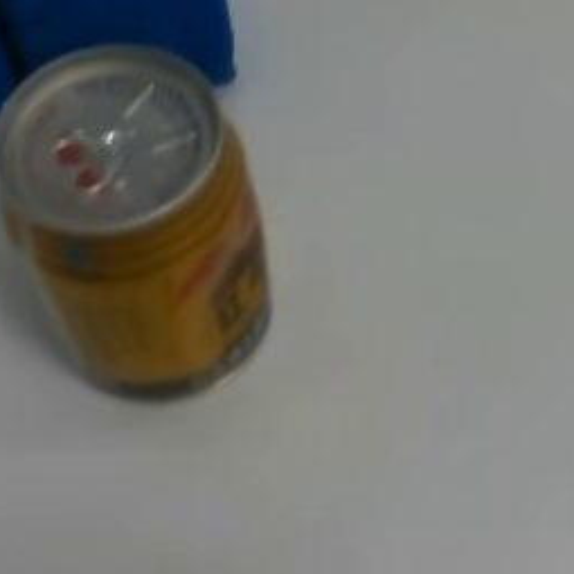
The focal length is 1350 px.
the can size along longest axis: 10.5 centimetres
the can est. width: 6.3 centimetres
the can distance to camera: 34.4 centimetres
